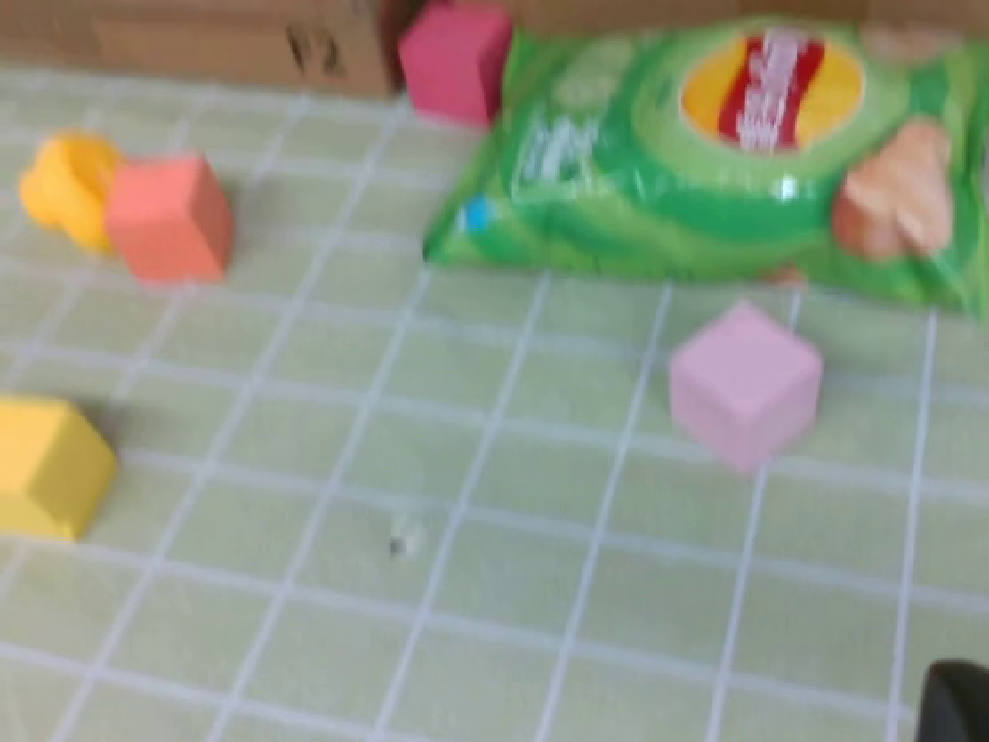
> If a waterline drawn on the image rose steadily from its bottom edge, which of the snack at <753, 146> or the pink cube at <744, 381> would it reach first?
the pink cube
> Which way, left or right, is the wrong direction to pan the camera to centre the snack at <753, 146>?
left
